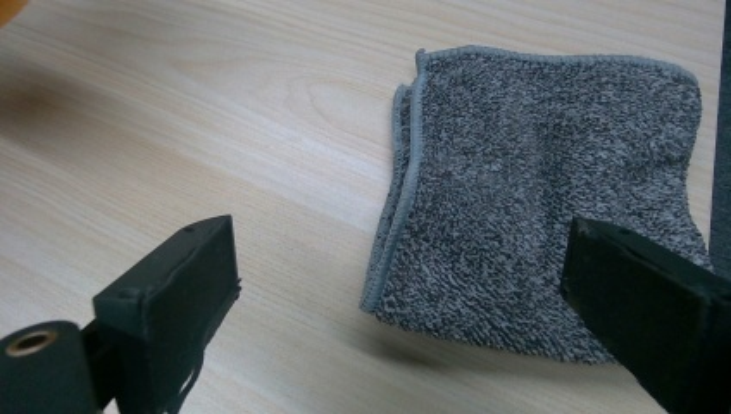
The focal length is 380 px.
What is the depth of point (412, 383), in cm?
14.8
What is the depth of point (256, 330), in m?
0.159
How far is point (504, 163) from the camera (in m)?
0.172
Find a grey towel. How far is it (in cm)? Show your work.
Pixel: (533, 197)
Opposite edges: (393, 175), (696, 224)
Size in the image = √((696 - 393)² + (224 - 175)²) = 307 px
Real size ≈ 12.9 cm
Depth = focal length × real size / size in the image = 380 × 12.9 / 307 = 16.0 cm
